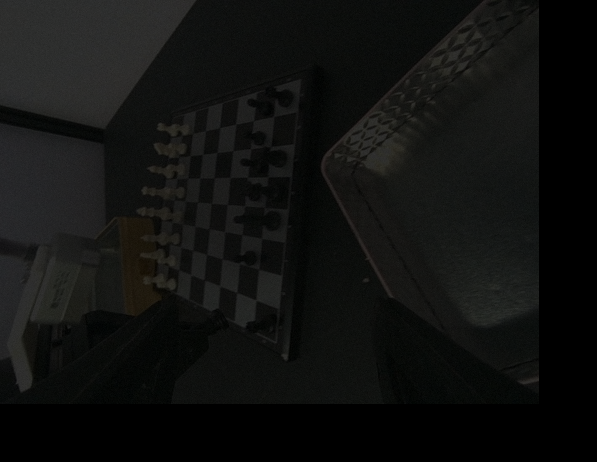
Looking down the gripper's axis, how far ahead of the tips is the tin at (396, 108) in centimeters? 16.7
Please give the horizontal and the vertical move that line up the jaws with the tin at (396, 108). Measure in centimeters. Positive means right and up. [8.6, 3.0]
